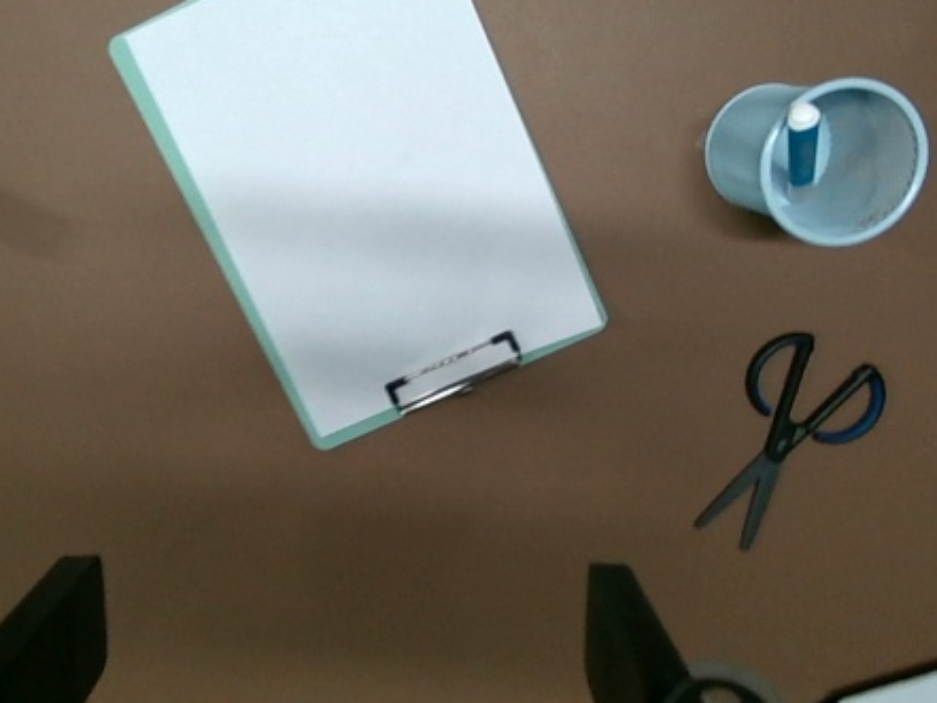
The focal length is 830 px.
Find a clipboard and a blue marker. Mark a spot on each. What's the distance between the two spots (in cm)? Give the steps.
Clipboard: at (355, 162), depth ≈ 53.8 cm
Blue marker: at (804, 151), depth ≈ 45.4 cm
Difference across the image ≈ 25.4 cm
Depth difference = 53.8 - 45.4 = 8.4 cm
Distance = √(difference across the image² + depth difference²) = √(25.4² + 8.4²) = 26.8 cm
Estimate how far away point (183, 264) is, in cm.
55.7
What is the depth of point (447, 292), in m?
0.555
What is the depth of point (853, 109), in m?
0.475
